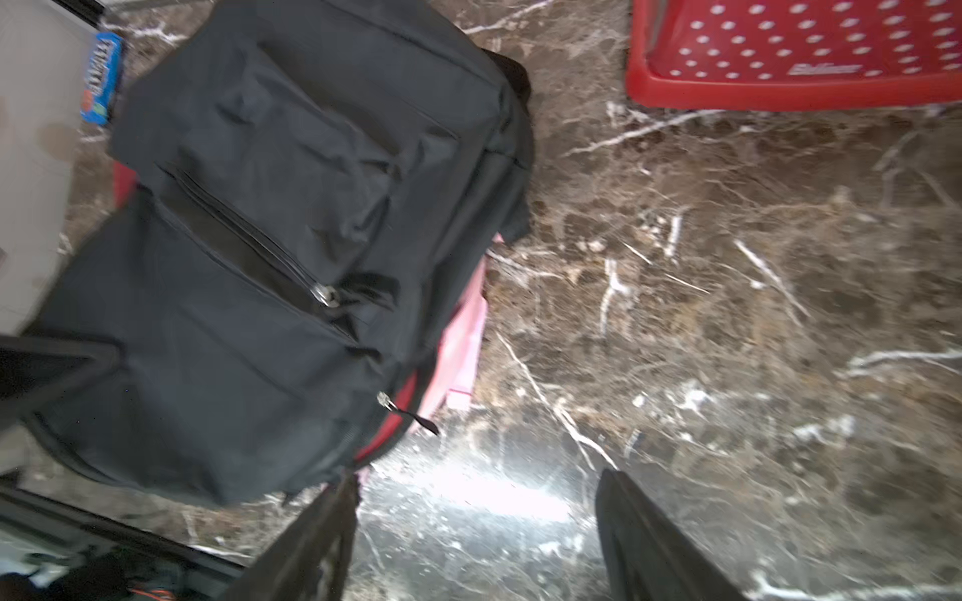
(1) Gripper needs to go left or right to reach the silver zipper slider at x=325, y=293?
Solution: Pretty sure it's left.
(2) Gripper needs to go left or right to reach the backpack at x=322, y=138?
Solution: Pretty sure it's left.
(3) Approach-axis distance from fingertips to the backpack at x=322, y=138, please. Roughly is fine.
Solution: Around 24 centimeters forward.
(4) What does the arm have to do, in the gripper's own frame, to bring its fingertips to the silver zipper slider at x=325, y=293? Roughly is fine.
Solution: The gripper should go 12 centimeters left, 3 centimeters down and 18 centimeters forward.
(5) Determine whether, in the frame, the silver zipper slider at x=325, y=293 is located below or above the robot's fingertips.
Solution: In the frame, the silver zipper slider at x=325, y=293 is above the robot's fingertips.
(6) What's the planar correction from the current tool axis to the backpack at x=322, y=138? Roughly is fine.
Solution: The in-plane displacement from the gripper axis to the backpack at x=322, y=138 amounts to 13 centimeters left and 7 centimeters up.
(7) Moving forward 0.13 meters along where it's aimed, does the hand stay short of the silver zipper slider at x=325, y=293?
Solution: Yes
